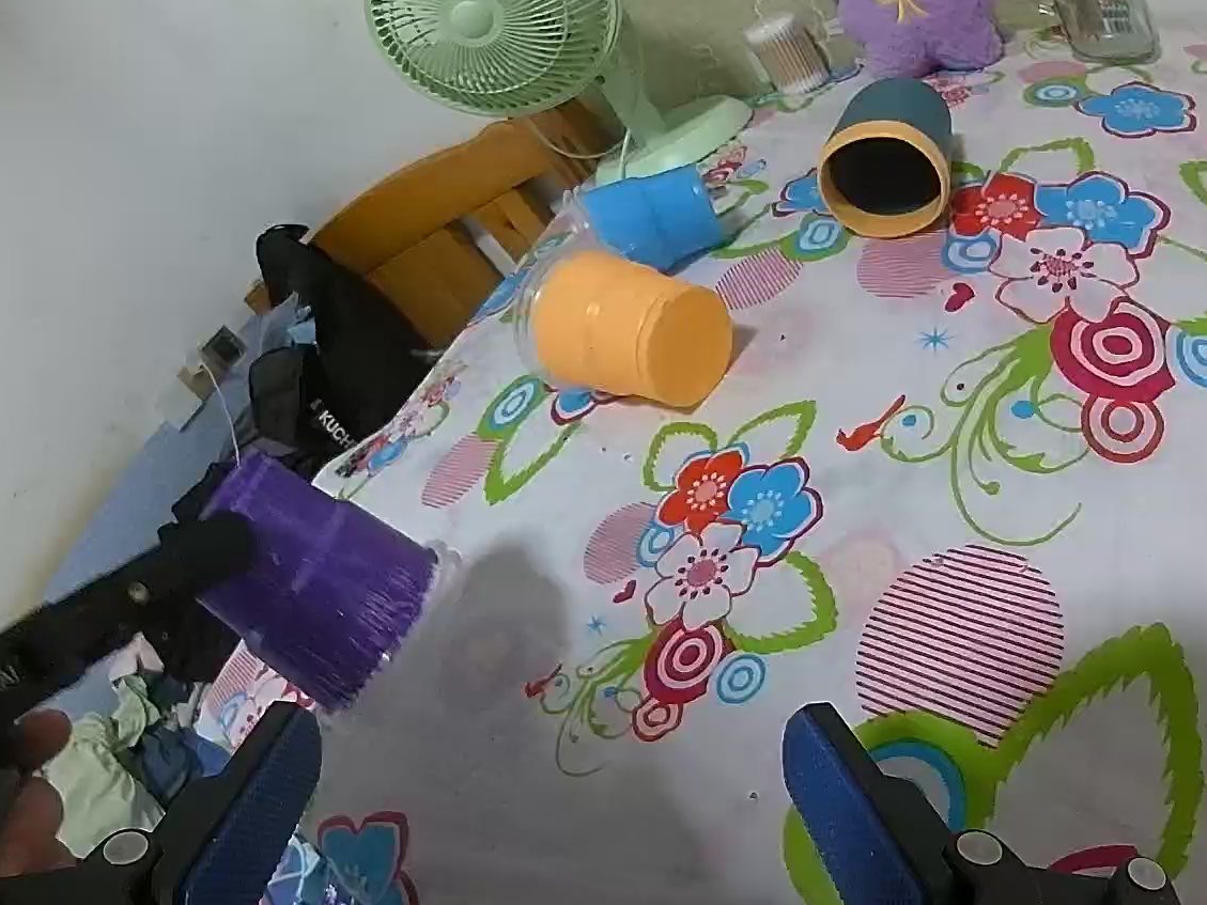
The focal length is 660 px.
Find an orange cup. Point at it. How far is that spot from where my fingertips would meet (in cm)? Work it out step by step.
Where the fingertips would meet: pixel (556, 714), depth ≈ 12.9 cm
Orange cup: pixel (610, 325), depth ≈ 26.4 cm
Forward = object depth - fingertip depth = 26.4 - 12.9 = 13.5 cm
Right of the fingertips ≈ 2.4 cm
Down from the fingertips ≈ -12.3 cm
Straight-line distance = √(forward² + right² + down²) = √(13.5² + 2.4² + (-12.3)²) = 18.4 cm
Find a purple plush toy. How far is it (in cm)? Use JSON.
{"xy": [884, 12], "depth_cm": 33.0}
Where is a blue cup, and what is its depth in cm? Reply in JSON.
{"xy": [659, 219], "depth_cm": 34.2}
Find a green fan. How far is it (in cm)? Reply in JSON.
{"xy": [492, 2], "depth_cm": 38.1}
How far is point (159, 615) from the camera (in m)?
0.15
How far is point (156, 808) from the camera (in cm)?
97.1
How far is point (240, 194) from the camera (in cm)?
103.7
